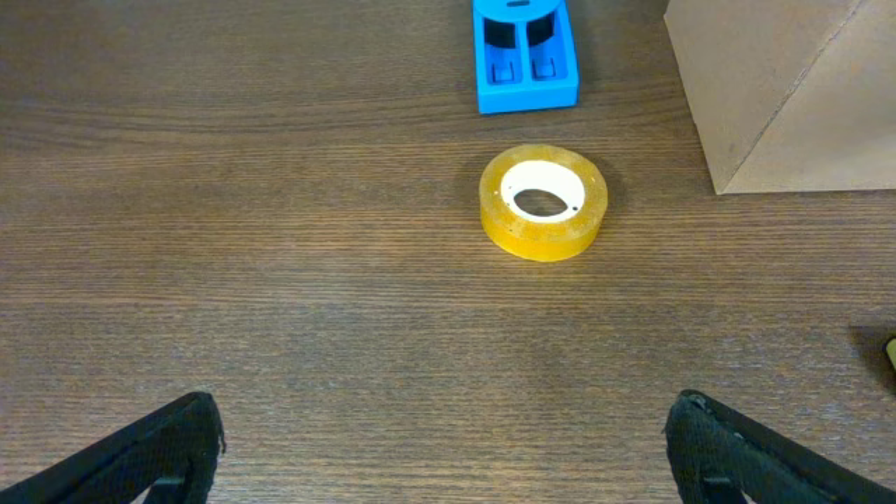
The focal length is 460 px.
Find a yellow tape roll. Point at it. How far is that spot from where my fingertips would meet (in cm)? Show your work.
Where the fingertips would meet: pixel (445, 414), depth ≈ 9.5 cm
Yellow tape roll: pixel (546, 168), depth ≈ 21.1 cm
Forward = object depth - fingertip depth = 21.1 - 9.5 = 11.6 cm
Right of the fingertips ≈ 4.6 cm
Down from the fingertips ≈ -7.3 cm
Straight-line distance = √(forward² + right² + down²) = √(11.6² + 4.6² + (-7.3)²) = 14.5 cm
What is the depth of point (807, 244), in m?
0.198
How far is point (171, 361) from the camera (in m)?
0.203
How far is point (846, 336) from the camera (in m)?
0.178
